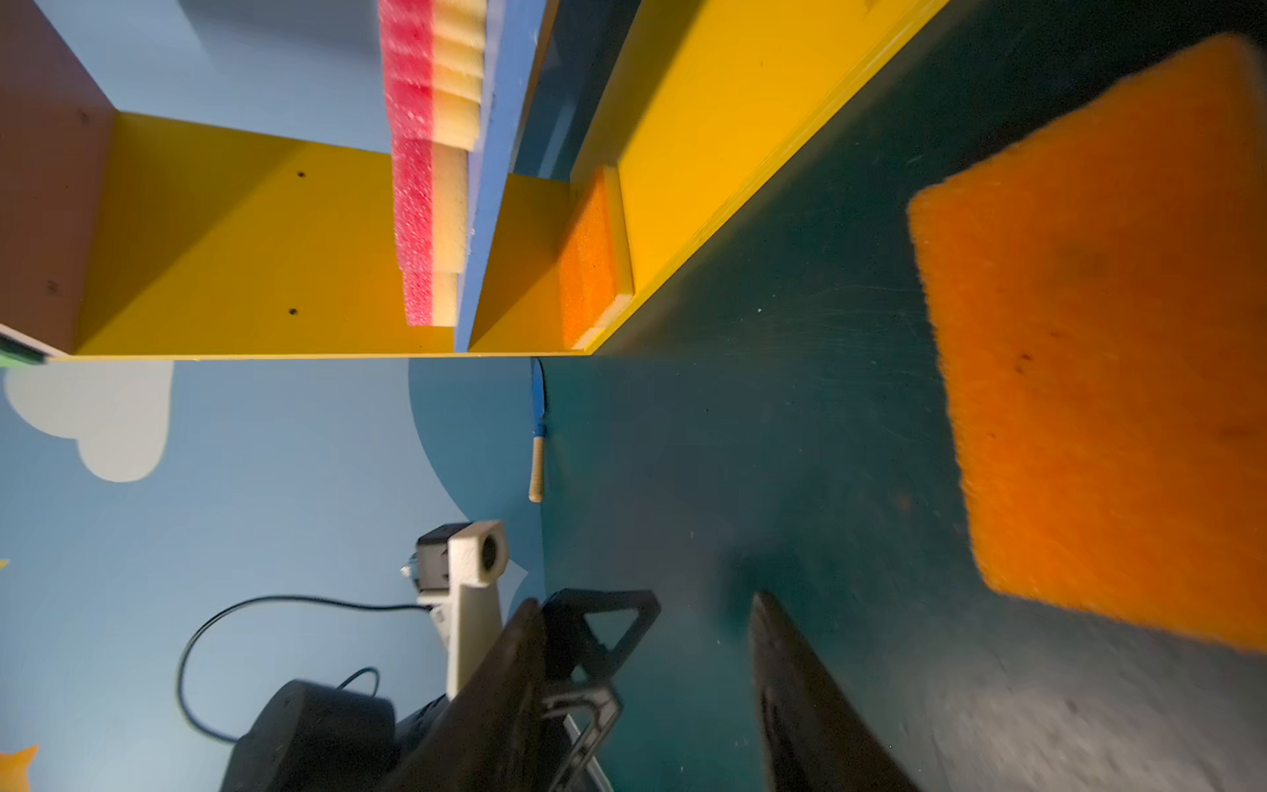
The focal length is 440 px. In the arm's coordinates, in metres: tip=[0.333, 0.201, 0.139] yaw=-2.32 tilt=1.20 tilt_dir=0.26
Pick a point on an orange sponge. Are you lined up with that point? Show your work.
Orange sponge: at (1093, 243)
Going straight down, the gripper lands at: (984, 531)
Error right in the picture ≈ 0.039 m
Error up in the picture ≈ 0.077 m
Picture right, in the arm's axes = (cos(yaw), sin(yaw)) = (cos(-2.32), sin(-2.32)) = (-0.681, -0.732)
Picture up, in the arm's axes = (-sin(yaw), cos(yaw)) = (0.732, -0.681)
Move = error right × picture right + error up × picture up = 0.039 × (-0.681, -0.732) + 0.077 × (0.732, -0.681) = (0.030, -0.081) m
Goal = tip + move = (0.333, 0.201) + (0.030, -0.081) = (0.363, 0.120) m
Length of the move = √(0.030² + (-0.081)²) = 0.086 m
Lined up (within 0.02 m)? 0.086 ≥ 0.02, so no
